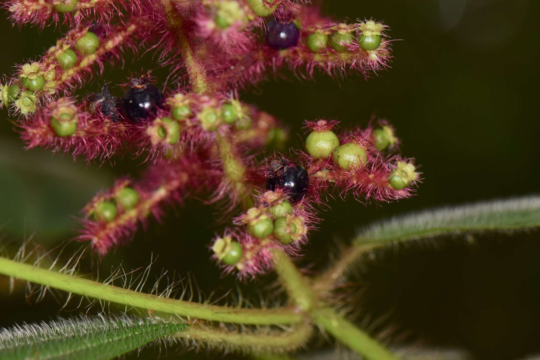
From the lens, the cluster of green berries located at [356, 151] is about 4 in away.
The depth of the unripe green fruit located at [349, 156] is 4 in.
In camera coordinates, the red hairy stem located at [75, 70] has a depth of 4 in.
Of the spot at pixel [47, 207] and the green stem located at [250, 339], the one with the larger depth is the spot at pixel [47, 207].
Checking the spot at pixel [33, 217] against the spot at pixel [307, 40], the one with less depth is the spot at pixel [307, 40].
In camera coordinates, the glossy black fruit located at [288, 178] has a depth of 4 in.
The glossy black fruit located at [288, 178] lies at a distance from the green stem located at [250, 339] of about 1 in.
The estimated depth of the spot at pixel [325, 173] from the camera is 4 in.
